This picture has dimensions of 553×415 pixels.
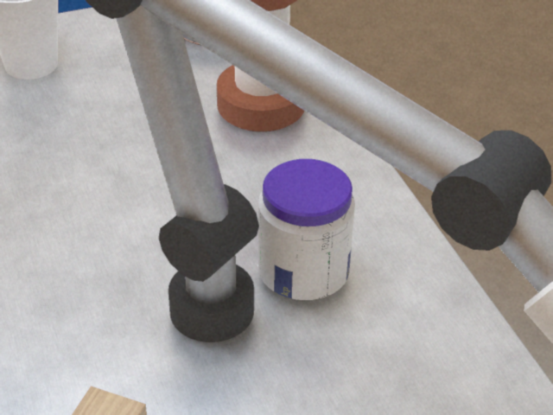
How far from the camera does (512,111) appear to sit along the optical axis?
8.369 feet

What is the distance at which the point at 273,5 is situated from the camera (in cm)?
102.5

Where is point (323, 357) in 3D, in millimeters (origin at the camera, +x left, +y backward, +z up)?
(-40, -882, -127)

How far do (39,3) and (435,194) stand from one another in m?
0.608

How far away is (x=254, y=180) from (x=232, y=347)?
0.734ft

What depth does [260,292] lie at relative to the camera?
3.079 feet

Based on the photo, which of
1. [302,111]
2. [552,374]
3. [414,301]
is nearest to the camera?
[414,301]

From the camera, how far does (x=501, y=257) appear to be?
85.03 inches

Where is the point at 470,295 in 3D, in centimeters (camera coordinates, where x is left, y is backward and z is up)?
(-17.5, -94.0, -7.9)

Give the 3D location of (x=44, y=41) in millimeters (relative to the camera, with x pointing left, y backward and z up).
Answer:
(258, -1159, 185)

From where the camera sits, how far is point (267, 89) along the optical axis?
3.622 ft

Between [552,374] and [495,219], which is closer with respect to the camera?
[495,219]

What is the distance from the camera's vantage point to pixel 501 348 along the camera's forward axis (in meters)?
0.893

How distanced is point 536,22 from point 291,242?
2.170 metres

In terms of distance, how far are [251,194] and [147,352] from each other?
0.224 m

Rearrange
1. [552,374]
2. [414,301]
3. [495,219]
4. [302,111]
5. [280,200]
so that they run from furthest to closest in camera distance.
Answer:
[552,374]
[302,111]
[414,301]
[280,200]
[495,219]

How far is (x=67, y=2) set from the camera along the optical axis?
7.794ft

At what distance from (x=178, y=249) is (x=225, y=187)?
64mm

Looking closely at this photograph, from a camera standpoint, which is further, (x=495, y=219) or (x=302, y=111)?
(x=302, y=111)

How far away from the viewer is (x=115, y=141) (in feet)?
3.618

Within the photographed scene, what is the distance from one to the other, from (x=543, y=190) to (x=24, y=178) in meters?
0.567

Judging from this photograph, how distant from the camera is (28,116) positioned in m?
1.134
